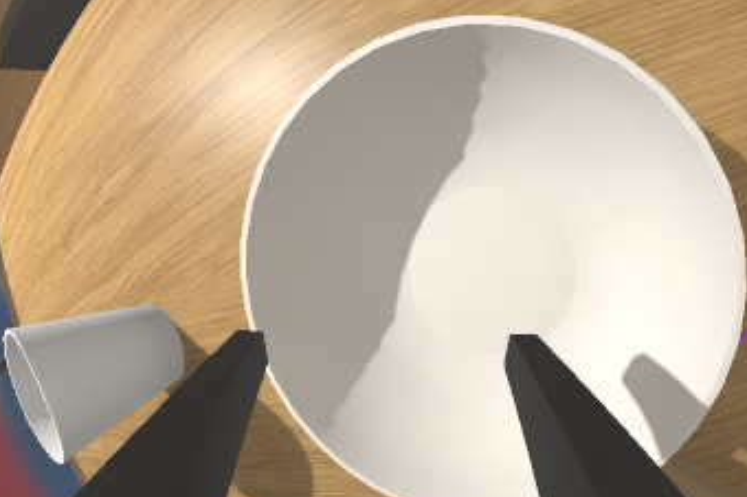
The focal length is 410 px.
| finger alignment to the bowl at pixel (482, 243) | 0.038 m right, 0.008 m up |
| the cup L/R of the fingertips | left |
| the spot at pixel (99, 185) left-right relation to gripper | left |
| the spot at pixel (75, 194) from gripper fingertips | 0.349 m |
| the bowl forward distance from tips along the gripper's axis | 0.062 m |
